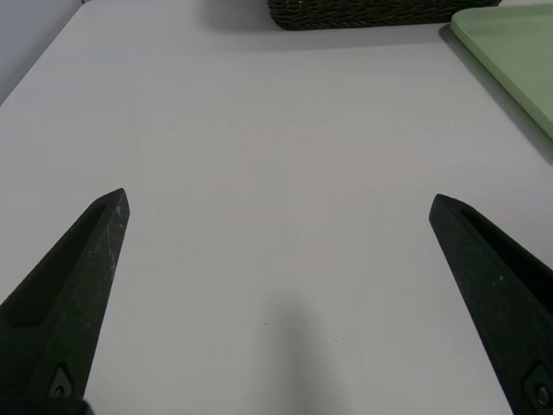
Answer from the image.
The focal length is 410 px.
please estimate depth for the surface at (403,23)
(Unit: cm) 44.3 cm.
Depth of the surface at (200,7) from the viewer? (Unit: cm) 50.7 cm.
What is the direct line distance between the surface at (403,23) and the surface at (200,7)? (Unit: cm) 24.4 cm.
